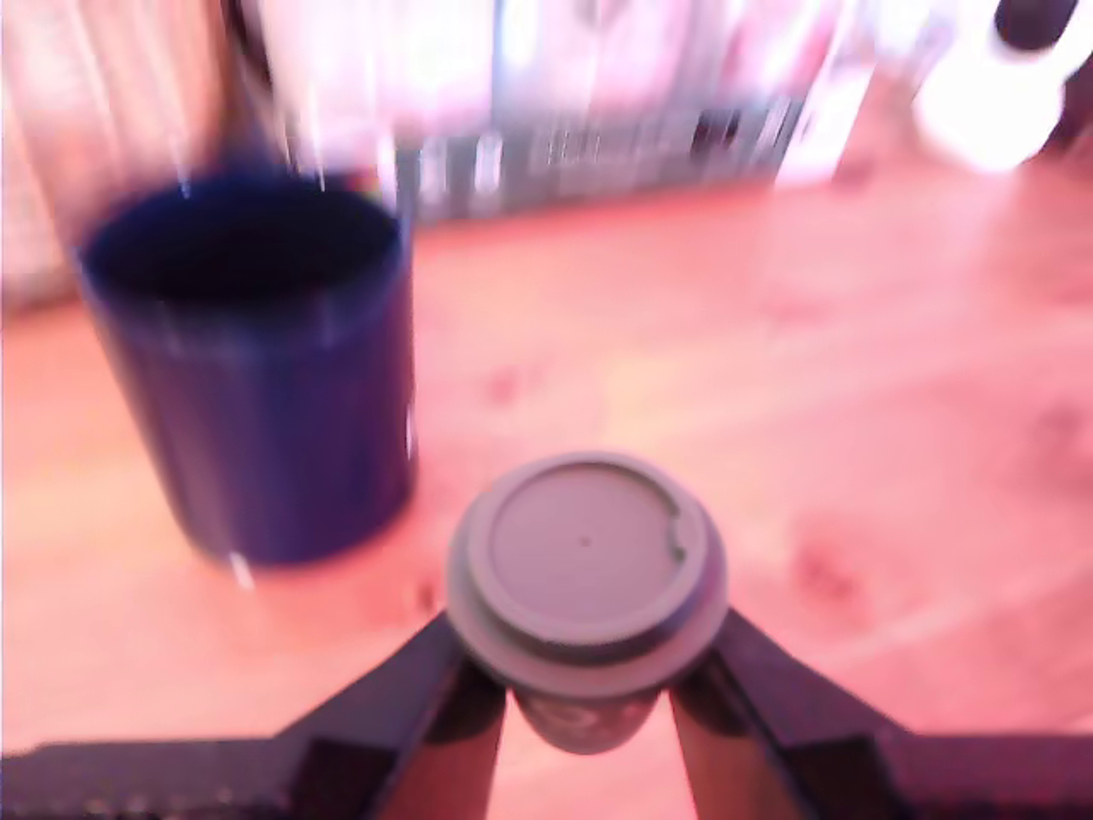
**Tell me how wide the cup is.**
about 2.9 inches

**How long is the cup from one end to the other?**
about 4.6 inches

**Say which is more distant from the camera: the capsule or the cup.**
the cup

**Guess how far the table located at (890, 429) is from the lens.**
about 12.2 inches

